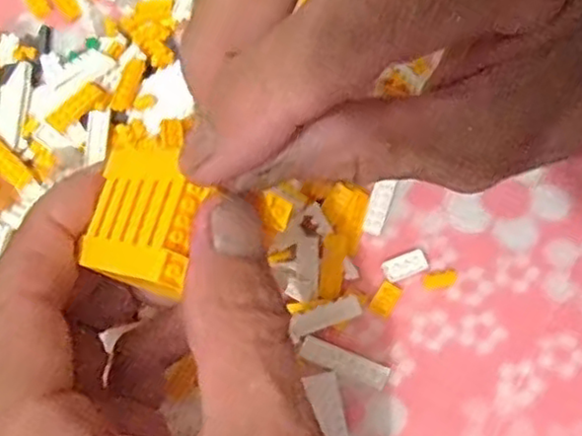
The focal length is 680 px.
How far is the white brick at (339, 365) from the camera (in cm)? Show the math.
Opposite edges: (299, 345), (387, 382)
Actual span: about 3.4 cm
Span in the image = sqrt((387 - 299)^2 + (382 - 345)^2) = 95 px
Depth = focal length * actual span / span in the image = 680 * 3.4 / 95 = 24.3 cm
